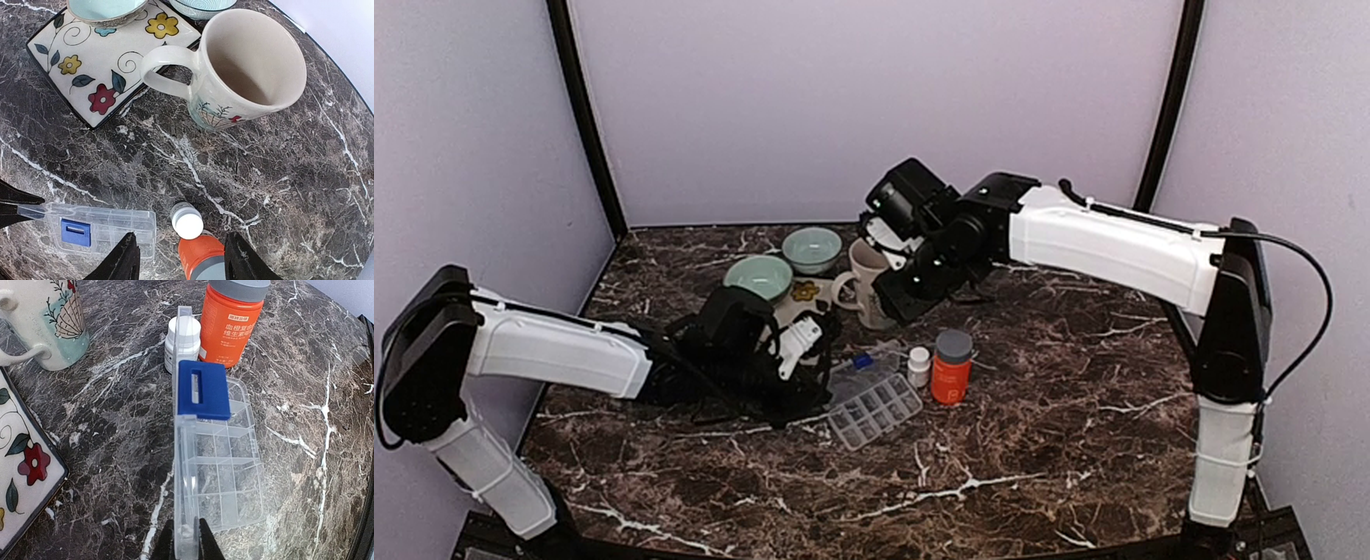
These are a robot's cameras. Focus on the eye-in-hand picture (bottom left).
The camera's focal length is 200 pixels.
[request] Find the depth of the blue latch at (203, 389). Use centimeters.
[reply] 7.5 centimeters
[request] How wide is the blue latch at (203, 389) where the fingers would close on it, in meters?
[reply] 0.019 meters
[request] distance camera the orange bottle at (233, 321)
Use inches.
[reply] 6.0 inches
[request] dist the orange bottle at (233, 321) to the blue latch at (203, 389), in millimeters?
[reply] 113 millimeters
